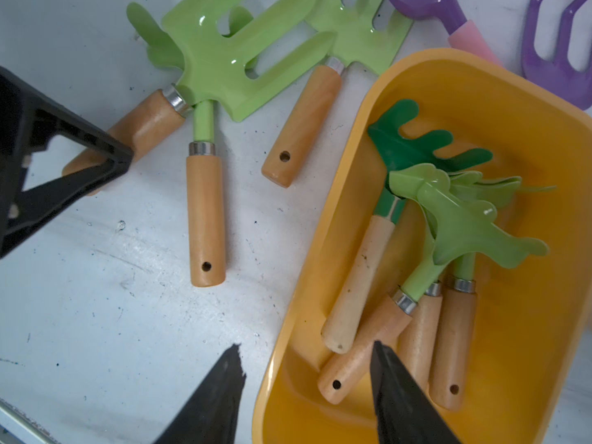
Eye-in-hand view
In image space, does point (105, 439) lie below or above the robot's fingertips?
Below
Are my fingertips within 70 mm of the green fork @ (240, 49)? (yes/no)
No
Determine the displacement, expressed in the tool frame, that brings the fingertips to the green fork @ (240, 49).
47 mm left, 93 mm up and 140 mm forward
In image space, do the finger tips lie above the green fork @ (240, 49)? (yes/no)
No
